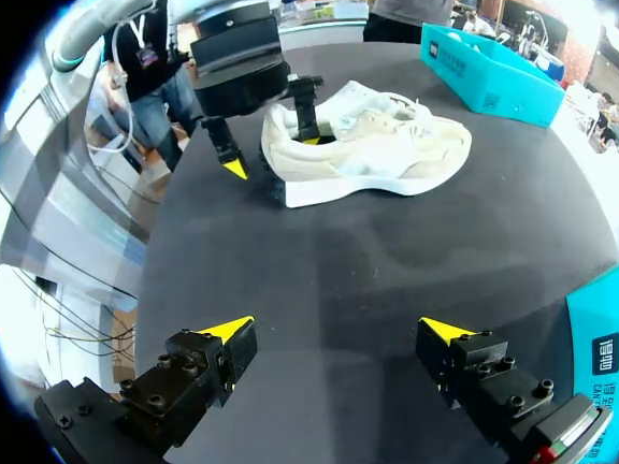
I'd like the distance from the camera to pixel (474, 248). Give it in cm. 22.2 cm.
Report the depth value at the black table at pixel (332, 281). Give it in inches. 9.4 in.
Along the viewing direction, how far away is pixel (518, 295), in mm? 179 mm.
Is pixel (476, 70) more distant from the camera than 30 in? No.
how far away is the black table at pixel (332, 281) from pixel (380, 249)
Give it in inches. 2.6 in.
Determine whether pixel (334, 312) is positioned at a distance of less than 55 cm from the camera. Yes.
